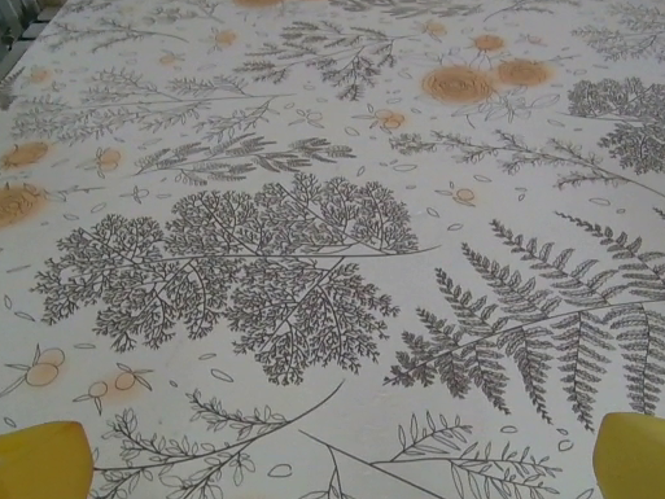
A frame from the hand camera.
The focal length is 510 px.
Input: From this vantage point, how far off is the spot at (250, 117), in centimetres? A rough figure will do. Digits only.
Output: 27
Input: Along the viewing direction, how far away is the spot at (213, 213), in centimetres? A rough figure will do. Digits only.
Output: 23
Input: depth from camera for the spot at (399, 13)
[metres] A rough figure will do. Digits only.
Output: 0.35
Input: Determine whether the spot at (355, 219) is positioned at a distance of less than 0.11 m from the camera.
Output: no
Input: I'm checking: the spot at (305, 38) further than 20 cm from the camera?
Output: yes
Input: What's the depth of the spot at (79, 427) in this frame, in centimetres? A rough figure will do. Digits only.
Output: 9
